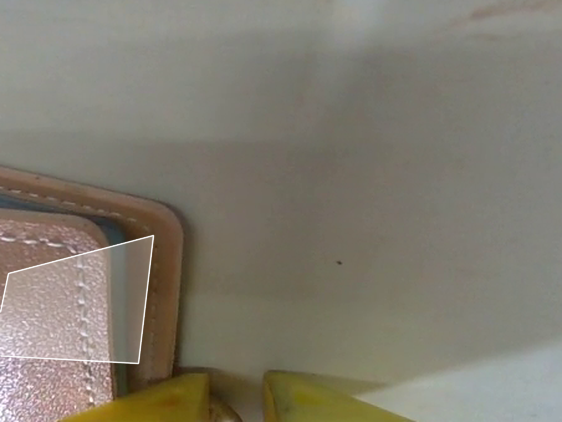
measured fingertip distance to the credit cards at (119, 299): 0.034 m.
